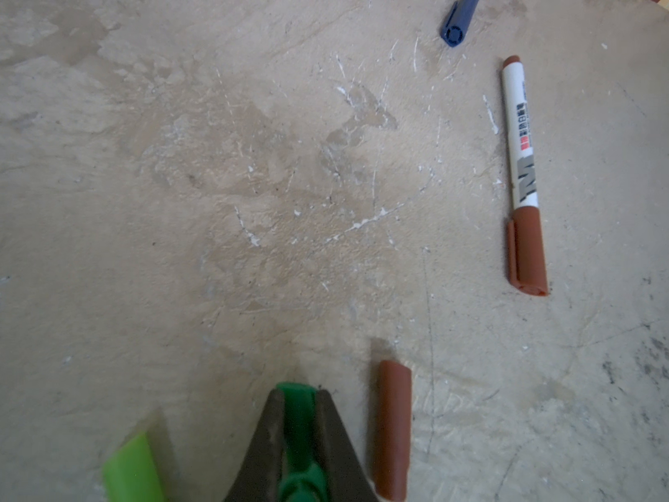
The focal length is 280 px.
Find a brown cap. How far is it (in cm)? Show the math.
Location: (524, 231)
Endpoints: (519, 207), (529, 294)
Apparent size = sqrt((529 - 519)^2 + (294 - 207)^2) = 88 px
Actual size: about 4.1 cm
Distance from the camera = focal length * actual size / apparent size = 280 * 4.1 / 88 = 13.0 cm
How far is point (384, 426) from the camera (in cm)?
10.4
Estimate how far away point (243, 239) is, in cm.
11.8
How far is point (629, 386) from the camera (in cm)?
14.0
